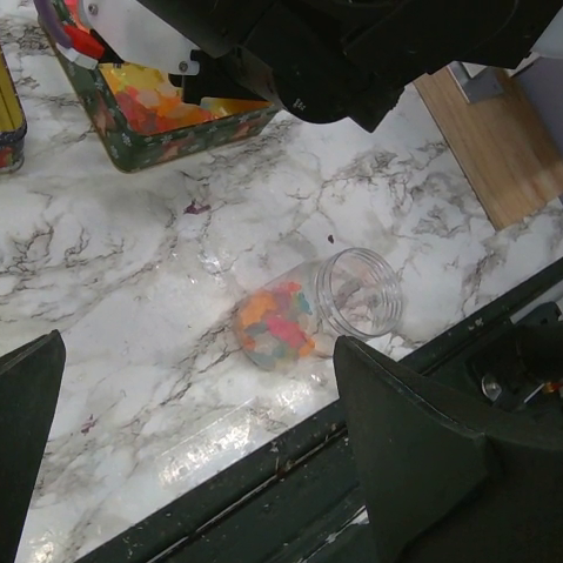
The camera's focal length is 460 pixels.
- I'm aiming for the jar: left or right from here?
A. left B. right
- B.
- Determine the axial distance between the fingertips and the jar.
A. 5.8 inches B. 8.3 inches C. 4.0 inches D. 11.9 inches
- A.
